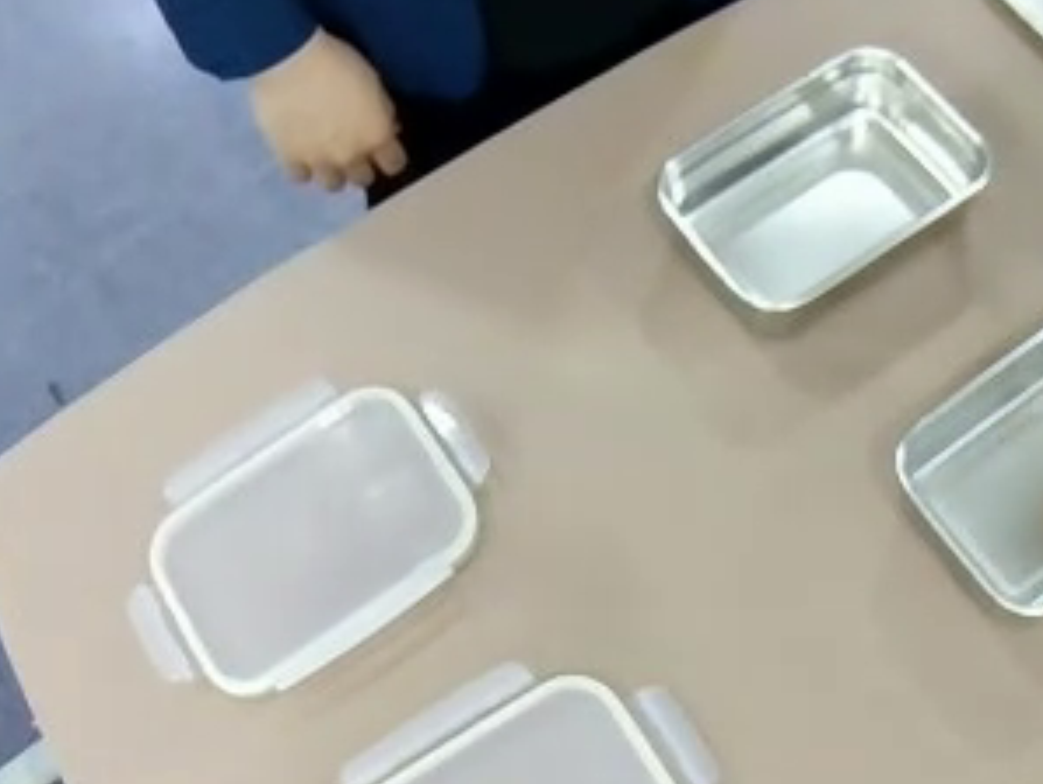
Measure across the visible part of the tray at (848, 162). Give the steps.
Actual size ~ 18.4 cm
Opposite edges: (701, 261), (942, 99)
Apparent size = sqrt((942 - 701)**2 + (261 - 99)**2) = 290 px
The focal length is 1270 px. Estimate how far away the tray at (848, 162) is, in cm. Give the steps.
Depth = focal length * actual size / apparent size = 1270 * 18.4 / 290 = 80.6 cm
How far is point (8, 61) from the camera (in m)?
1.987
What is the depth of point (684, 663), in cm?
69.8
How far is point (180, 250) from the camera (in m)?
1.827
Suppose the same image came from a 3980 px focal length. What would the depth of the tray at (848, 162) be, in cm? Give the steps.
Depth = focal length * actual size / apparent size = 3980 * 18.4 / 290 = 252.5 cm
